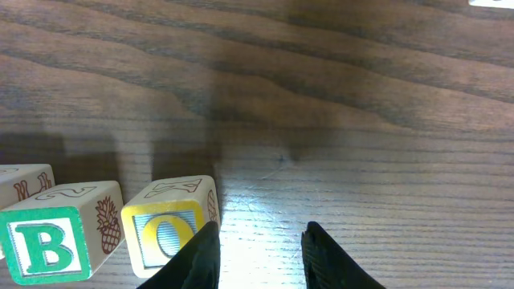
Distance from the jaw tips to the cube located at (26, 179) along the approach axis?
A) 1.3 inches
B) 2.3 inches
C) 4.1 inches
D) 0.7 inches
D)
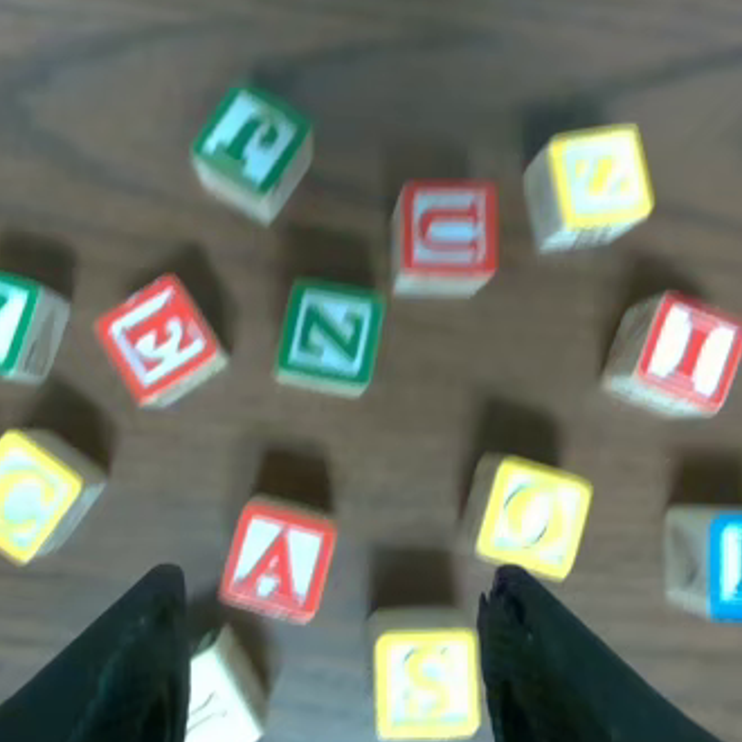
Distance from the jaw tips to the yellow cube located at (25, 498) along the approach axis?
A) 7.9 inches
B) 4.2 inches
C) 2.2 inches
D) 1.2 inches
B)
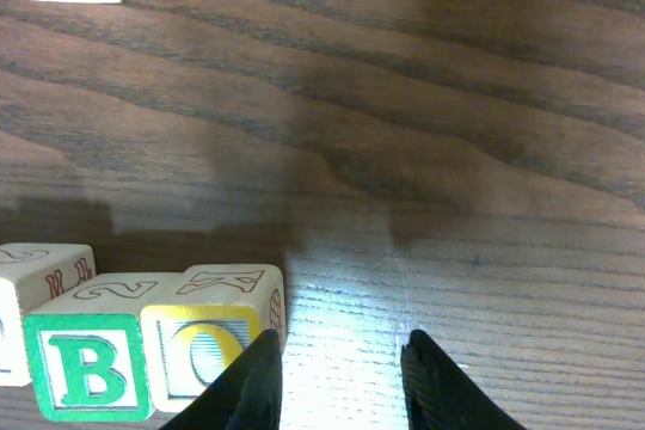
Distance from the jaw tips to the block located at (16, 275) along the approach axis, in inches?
0.4 inches.
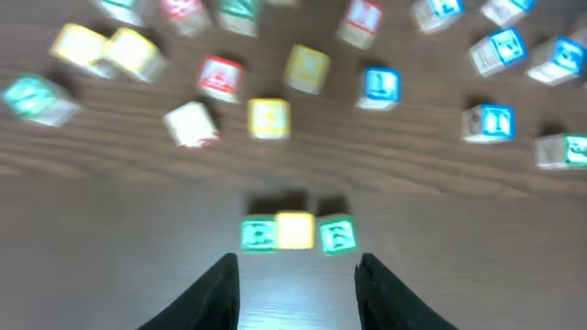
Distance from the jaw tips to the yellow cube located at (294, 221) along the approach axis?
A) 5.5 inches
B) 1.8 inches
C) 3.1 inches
A)
